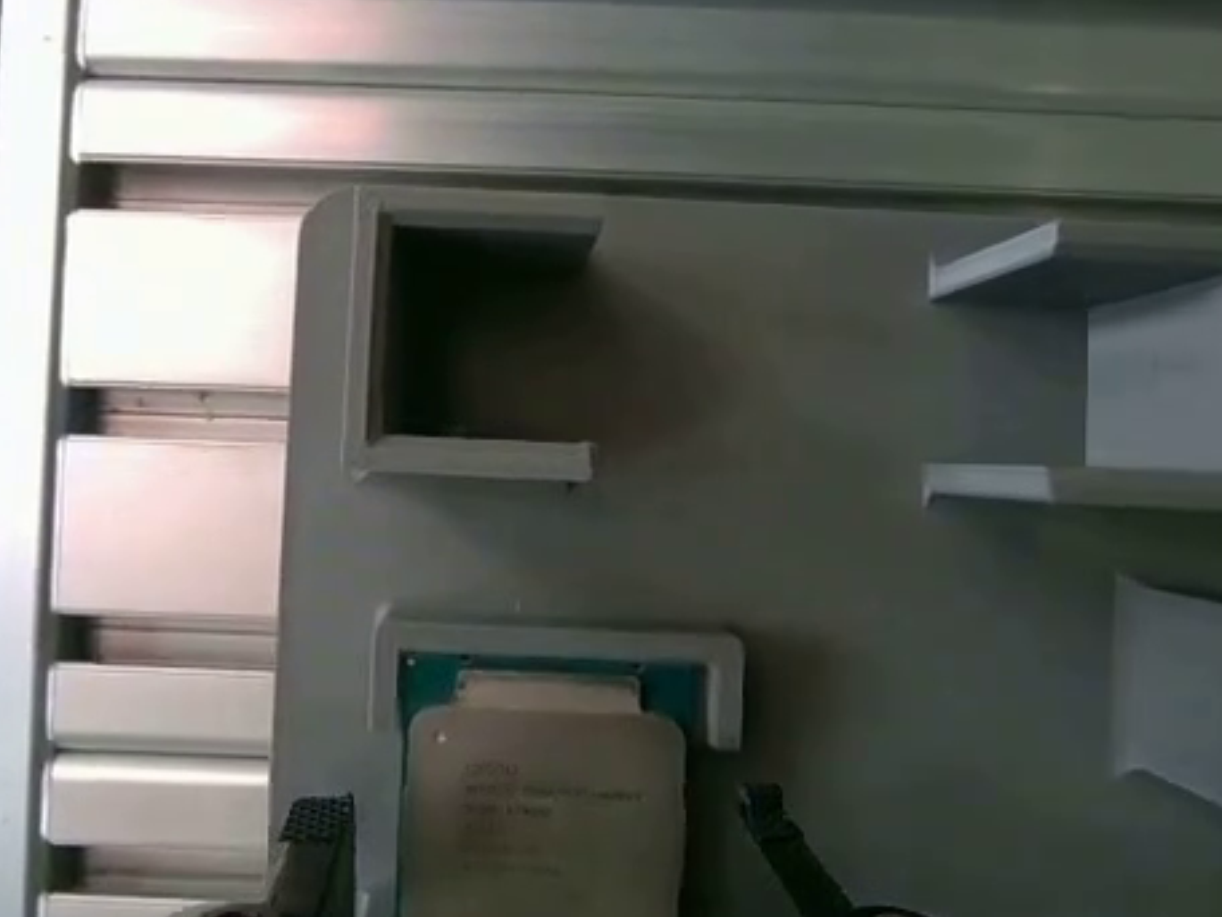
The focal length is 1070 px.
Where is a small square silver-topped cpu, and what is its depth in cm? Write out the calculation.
Pixel: (545, 813)
Edge pixels: (406, 838), (681, 849)
Apparent size = √((681 - 406)² + (849 - 838)²) = 275 px
True size ≈ 4.2 cm
Distance from the camera = focal length · true size / apparent size = 1070 · 4.2 / 275 = 16.3 cm
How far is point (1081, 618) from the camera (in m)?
0.178
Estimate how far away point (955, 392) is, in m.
0.179
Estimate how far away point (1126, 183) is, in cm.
18.6
